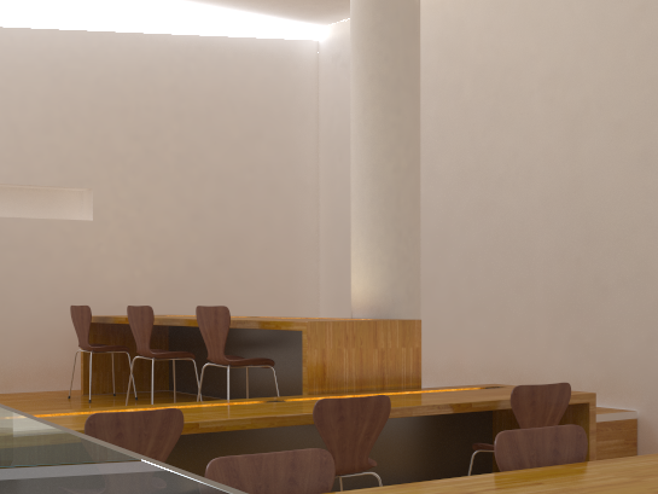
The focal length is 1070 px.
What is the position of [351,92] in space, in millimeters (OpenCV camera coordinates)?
(137, -937, 6628)

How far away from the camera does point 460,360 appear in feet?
27.3

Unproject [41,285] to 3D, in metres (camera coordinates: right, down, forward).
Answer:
(-2.29, 0.31, 8.47)

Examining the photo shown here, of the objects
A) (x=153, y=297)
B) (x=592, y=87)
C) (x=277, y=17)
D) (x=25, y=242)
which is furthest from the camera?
(x=277, y=17)

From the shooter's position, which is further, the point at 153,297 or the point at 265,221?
the point at 265,221

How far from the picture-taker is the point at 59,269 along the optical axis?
337 inches

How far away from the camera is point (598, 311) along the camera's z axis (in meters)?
7.22

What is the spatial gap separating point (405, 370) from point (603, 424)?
1611mm

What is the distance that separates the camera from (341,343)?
5.64 meters

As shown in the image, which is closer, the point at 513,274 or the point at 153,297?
the point at 513,274

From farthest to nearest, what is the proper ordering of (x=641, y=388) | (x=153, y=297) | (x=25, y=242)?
(x=153, y=297) → (x=25, y=242) → (x=641, y=388)

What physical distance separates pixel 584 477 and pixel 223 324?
318 cm

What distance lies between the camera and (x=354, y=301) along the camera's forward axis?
6533 mm

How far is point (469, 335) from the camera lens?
8.26 meters

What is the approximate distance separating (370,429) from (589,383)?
3.26 m

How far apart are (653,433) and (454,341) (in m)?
1.97

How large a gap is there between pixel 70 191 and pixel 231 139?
1.51 m

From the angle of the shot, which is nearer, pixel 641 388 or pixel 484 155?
pixel 641 388

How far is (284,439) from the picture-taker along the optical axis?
5.35 m

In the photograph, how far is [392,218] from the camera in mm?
6432

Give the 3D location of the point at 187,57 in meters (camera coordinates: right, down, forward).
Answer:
(-1.22, -1.62, 9.31)

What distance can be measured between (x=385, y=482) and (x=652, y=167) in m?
2.75

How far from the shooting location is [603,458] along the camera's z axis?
6.71 metres
